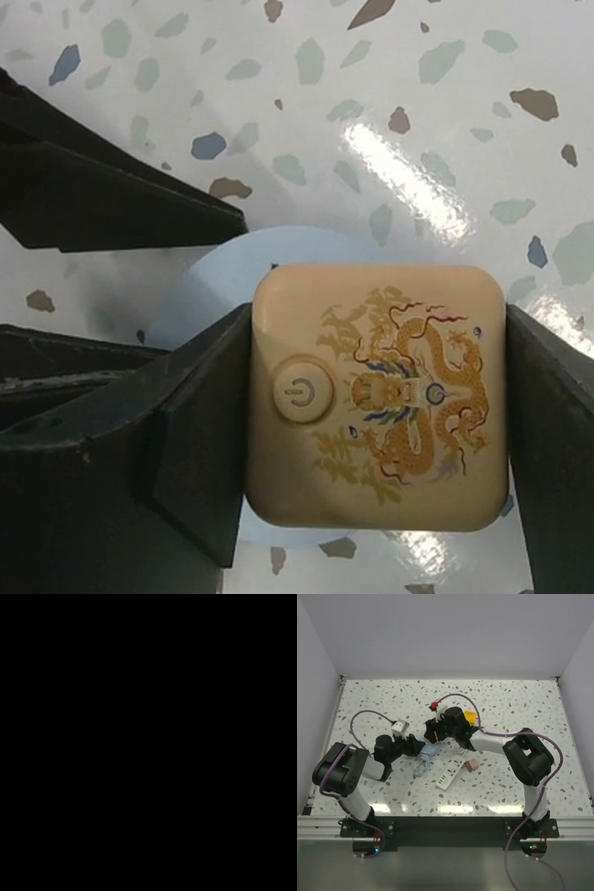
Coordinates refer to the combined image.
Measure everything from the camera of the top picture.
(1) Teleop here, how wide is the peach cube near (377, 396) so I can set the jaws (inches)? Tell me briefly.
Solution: The estimated width of the peach cube near (377, 396) is 2.1in.
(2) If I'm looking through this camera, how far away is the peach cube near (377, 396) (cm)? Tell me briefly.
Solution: The camera is separated from the peach cube near (377, 396) by 12.0cm.
